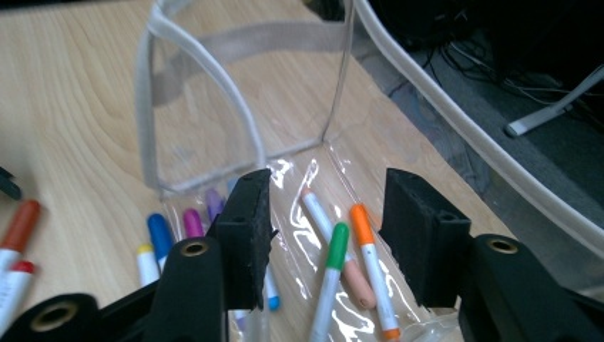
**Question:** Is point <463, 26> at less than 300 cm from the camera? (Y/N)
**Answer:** Y

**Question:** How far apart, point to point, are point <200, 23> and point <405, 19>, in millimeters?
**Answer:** roughly 1379 mm

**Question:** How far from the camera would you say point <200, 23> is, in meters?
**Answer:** roughly 0.463 m

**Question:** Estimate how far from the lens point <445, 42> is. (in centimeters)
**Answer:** roughly 168.6 cm

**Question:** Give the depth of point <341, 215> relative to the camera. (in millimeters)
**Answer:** roughly 342 mm

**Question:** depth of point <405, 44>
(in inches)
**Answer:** roughly 63.7 in

